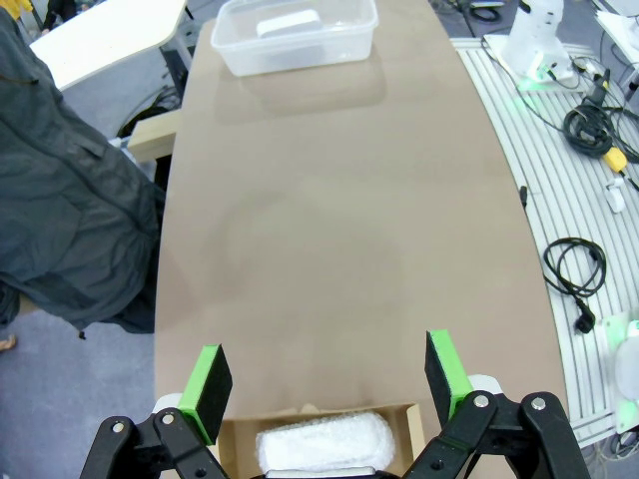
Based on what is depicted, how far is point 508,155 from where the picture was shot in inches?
28.22

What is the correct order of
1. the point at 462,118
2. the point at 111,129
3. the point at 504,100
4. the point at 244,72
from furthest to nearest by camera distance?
the point at 111,129 → the point at 504,100 → the point at 244,72 → the point at 462,118

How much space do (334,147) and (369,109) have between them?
0.107 m

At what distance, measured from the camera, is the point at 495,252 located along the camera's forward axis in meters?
0.502

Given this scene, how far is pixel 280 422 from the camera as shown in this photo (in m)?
0.445

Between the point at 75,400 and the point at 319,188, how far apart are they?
1683mm

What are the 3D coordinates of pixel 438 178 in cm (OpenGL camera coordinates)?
(19.0, 10.8, -56.0)

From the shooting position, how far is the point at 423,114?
0.612 meters

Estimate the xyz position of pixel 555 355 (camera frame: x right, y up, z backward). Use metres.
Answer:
(0.339, -0.161, -0.432)

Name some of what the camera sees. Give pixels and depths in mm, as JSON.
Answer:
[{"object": "tub", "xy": [299, 45], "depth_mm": 616}]

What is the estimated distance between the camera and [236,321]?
508 mm

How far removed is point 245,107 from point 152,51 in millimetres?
2266

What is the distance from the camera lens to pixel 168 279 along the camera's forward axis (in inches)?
21.43

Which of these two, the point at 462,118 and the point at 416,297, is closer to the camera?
the point at 416,297

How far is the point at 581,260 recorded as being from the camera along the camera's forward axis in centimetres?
60.5

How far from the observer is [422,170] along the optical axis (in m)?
0.568

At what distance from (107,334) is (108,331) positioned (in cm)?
1.6

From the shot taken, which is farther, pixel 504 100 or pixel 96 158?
pixel 504 100
